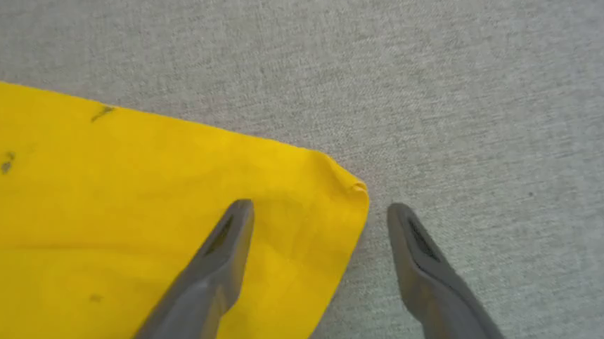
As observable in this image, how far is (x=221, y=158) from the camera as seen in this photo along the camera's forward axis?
11.9 cm

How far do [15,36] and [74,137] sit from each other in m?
0.056

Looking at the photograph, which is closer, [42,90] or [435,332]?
[435,332]

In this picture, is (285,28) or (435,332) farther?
(285,28)

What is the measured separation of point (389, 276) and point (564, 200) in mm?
62

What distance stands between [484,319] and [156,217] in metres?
0.099

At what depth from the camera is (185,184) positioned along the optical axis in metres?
0.118

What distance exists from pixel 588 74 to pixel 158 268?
0.160 m

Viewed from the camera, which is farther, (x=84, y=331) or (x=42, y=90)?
(x=42, y=90)

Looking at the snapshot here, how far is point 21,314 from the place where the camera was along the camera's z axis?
0.110 m

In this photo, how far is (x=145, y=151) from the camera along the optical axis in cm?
12.2

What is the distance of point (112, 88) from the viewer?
0.424 feet

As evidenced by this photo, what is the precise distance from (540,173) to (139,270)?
5.28 inches

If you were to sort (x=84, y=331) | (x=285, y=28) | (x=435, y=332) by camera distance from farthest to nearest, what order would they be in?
(x=285, y=28)
(x=84, y=331)
(x=435, y=332)

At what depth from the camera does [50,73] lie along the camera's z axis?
0.133 metres

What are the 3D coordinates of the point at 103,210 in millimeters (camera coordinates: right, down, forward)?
(-67, 14, 119)

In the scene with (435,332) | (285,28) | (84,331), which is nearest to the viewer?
(435,332)

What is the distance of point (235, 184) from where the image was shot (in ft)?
0.382

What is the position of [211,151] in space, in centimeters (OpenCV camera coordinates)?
(-3.0, -0.6, 12.0)

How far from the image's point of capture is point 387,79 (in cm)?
12.1

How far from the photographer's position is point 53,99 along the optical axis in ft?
0.420

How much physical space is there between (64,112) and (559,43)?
7.03 inches

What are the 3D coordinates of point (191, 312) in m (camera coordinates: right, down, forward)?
(-0.023, 0.030, 0.071)
